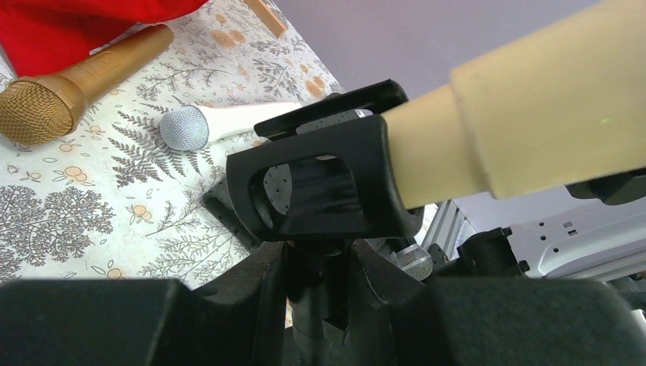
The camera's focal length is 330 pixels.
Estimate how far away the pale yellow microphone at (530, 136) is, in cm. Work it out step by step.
Physical size ≈ 2.9 cm
Edge pixels: (510, 44), (542, 189)
Size in the image = sqrt((542 - 510)^2 + (189 - 44)^2) = 148 px
Depth = focal length * physical size / size in the image = 330 * 2.9 / 148 = 6.5 cm
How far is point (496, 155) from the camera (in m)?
0.063
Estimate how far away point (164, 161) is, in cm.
33.4
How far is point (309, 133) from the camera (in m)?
0.082
